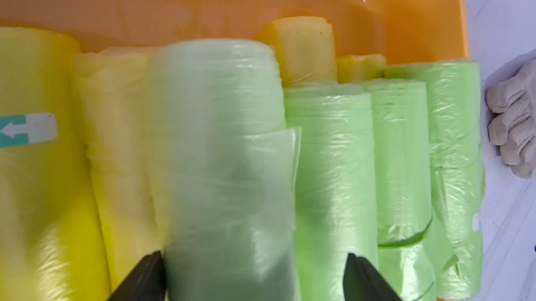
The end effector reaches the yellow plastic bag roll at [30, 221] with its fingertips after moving 8 centimeters left, 1 centimeter up and 1 centimeter forward.
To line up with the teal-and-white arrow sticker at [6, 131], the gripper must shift left.
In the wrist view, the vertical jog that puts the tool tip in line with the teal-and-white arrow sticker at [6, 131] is 4 centimeters up.
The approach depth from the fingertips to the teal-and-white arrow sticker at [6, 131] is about 2 centimeters.
